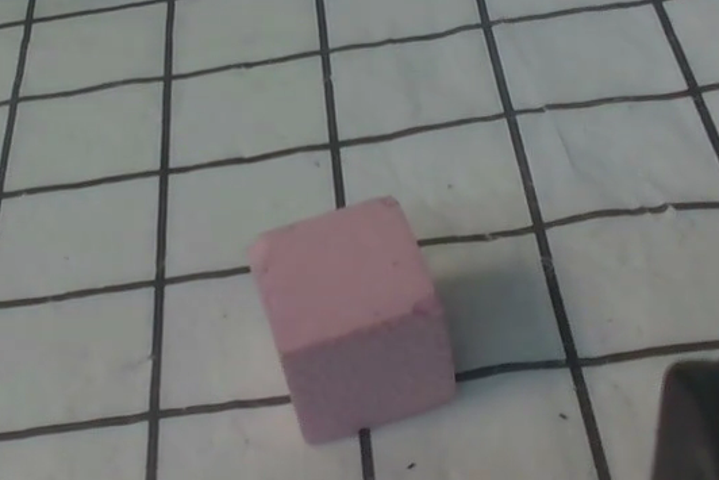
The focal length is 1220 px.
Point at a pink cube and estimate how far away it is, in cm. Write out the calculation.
Location: (342, 277)
Edge pixels: (324, 215), (387, 422)
Size in pixels = sqrt((387 - 324)^2 + (422 - 215)^2) = 216 px
True size ≈ 4.7 cm
Depth = focal length * true size / size in pixels = 1220 * 4.7 / 216 = 26.5 cm
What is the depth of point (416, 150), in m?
0.32
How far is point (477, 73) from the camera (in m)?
0.34
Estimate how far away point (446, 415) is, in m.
0.27
